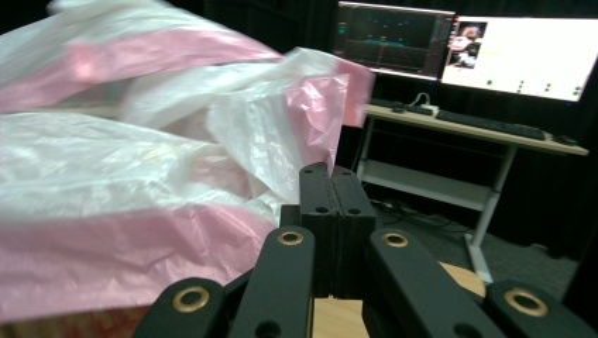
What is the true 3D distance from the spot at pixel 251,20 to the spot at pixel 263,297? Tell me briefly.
About 160 cm, straight-line.

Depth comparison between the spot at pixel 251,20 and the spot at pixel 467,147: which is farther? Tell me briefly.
I'd go with the spot at pixel 467,147.

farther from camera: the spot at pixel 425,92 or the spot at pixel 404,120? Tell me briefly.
The spot at pixel 425,92 is further.

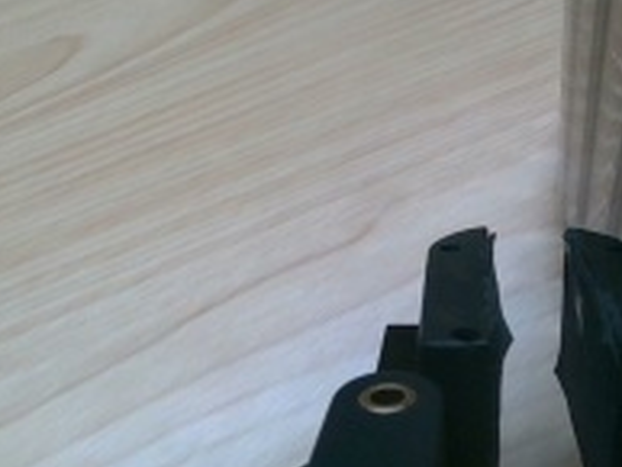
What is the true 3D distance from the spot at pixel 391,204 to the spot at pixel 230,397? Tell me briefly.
About 5 cm, straight-line.

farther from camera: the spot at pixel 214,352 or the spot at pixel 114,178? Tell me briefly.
The spot at pixel 114,178 is further.

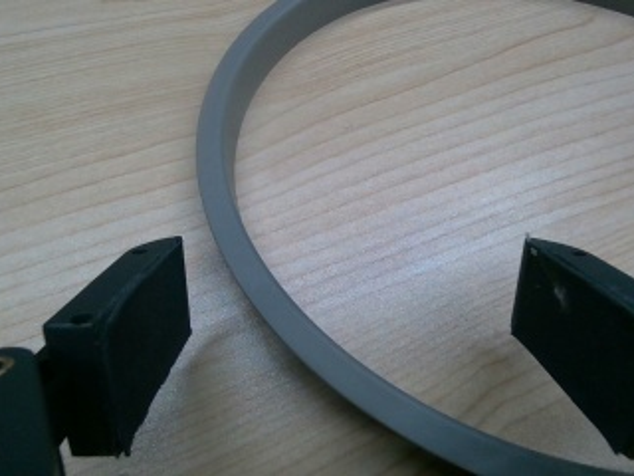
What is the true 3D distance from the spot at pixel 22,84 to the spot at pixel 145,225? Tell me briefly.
About 9 cm, straight-line.

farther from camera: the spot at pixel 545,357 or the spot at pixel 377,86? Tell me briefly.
The spot at pixel 377,86 is further.

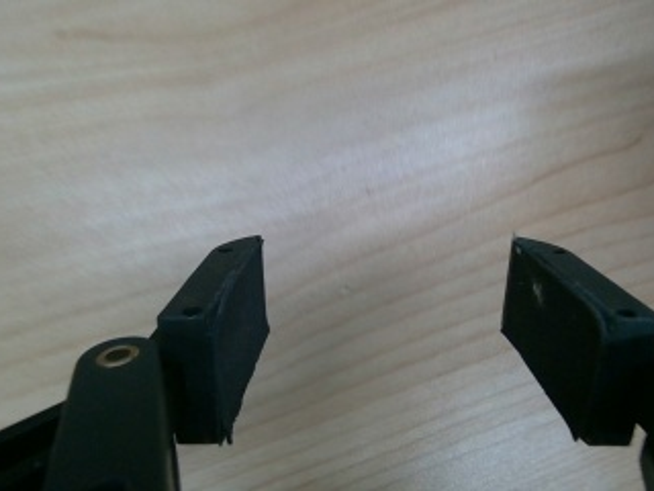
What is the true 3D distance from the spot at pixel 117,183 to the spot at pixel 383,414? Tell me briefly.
About 11 cm, straight-line.

